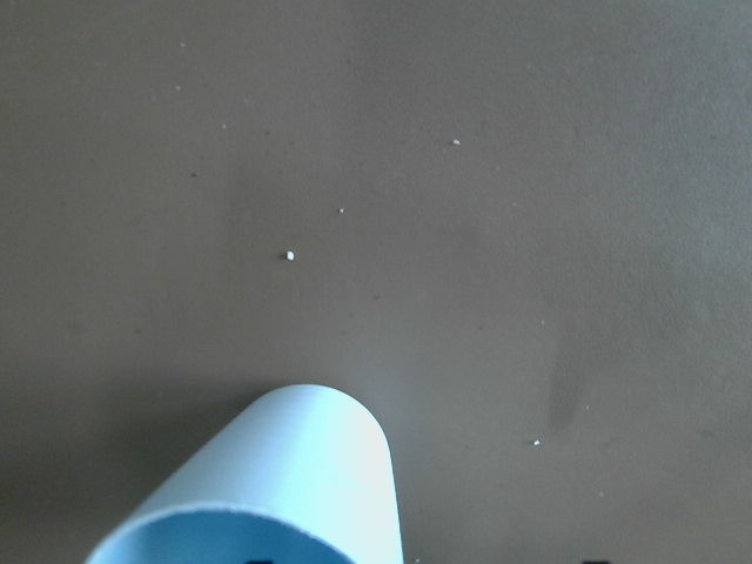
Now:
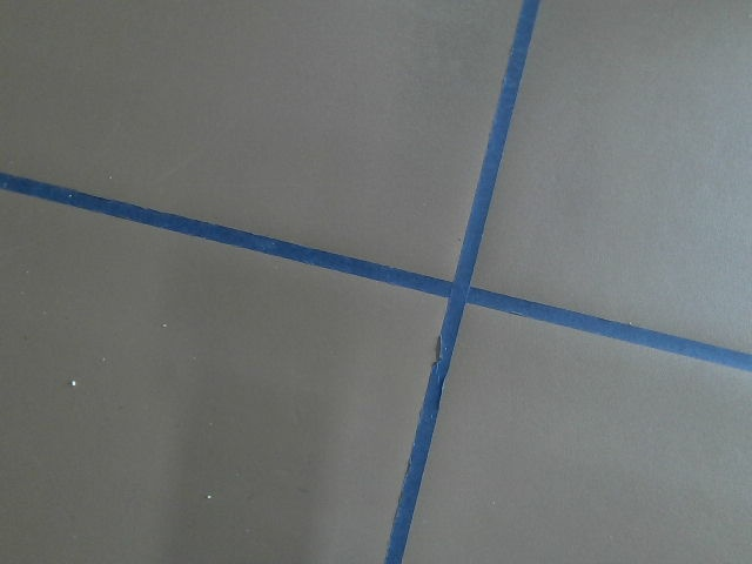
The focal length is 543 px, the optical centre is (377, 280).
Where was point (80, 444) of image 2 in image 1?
[309, 359]
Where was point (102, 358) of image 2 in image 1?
[340, 209]
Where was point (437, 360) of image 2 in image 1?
out of view
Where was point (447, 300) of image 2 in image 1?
out of view
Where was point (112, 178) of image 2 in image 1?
out of view
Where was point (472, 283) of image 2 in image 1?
out of view
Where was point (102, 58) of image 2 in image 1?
out of view
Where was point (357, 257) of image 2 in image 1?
out of view
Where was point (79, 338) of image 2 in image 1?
[294, 173]
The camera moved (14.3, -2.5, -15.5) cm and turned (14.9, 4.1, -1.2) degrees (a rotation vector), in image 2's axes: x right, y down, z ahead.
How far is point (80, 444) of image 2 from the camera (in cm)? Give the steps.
Match in image 1: (309, 359)
Lens distortion: small
With the camera's turn undone = (309, 359) rotated by (-14.9, -4.1, 1.2) degrees = (259, 512)
Disparity in x = 259 - 80 = 179 px
Pixels from centre = 259 - 377 = -118 px
Depth = (focal length * move right - pixels from centre * move ahead) / disparity = (543 * 14.3 - (-118) * (-15.5)) / 179 = (7764.9 - 1829) / 179 = 5935.9 / 179 = 33.2 cm
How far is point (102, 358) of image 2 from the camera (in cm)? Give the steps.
Match in image 1: (340, 209)
Lens distortion: small
With the camera's turn undone = (340, 209) rotated by (-14.9, -4.1, 1.2) degrees = (301, 350)
Disparity in x = 301 - 102 = 199 px
Pixels from centre = 301 - 377 = -76 px
Depth = (focal length * move right - pixels from centre * move ahead) / disparity = (543 * 14.3 - (-76) * (-15.5)) / 199 = (7764.9 - 1178) / 199 = 6586.9 / 199 = 33.1 cm
